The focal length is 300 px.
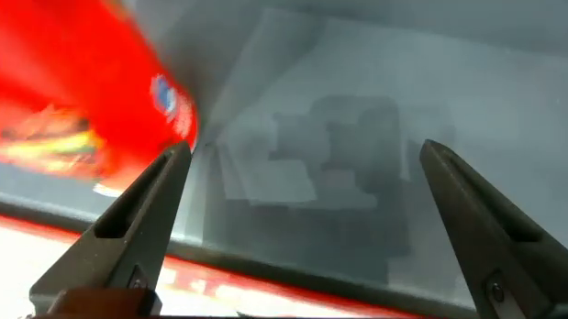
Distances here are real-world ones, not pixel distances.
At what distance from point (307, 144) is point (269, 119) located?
0.02 m

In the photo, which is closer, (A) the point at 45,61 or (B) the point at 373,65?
(A) the point at 45,61

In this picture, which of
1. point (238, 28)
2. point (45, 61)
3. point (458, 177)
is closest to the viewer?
point (45, 61)

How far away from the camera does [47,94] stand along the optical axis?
0.08 meters

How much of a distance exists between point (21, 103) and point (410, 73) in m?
0.17

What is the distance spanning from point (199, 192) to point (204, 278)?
40 mm

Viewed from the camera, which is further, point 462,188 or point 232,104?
point 232,104

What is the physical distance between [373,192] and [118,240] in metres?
0.11

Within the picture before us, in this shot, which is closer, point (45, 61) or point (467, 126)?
point (45, 61)

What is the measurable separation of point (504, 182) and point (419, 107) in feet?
0.18

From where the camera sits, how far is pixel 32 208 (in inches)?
5.72

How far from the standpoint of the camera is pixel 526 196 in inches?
5.84

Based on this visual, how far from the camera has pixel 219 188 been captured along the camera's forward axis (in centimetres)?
14.8

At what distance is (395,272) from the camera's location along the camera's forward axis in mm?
137

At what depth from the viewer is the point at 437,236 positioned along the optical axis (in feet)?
0.47

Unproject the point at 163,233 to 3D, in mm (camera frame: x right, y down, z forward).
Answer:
(-39, 24, 97)

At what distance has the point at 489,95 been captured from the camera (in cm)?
16.5

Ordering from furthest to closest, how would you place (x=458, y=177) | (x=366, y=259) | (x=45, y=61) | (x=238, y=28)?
1. (x=238, y=28)
2. (x=366, y=259)
3. (x=458, y=177)
4. (x=45, y=61)

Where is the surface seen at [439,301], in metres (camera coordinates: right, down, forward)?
(0.069, 0.063, 0.133)

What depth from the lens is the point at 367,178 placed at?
0.494ft

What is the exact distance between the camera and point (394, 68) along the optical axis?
17.0 cm

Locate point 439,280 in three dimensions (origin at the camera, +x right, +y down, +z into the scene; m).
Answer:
(0.071, 0.055, 0.136)
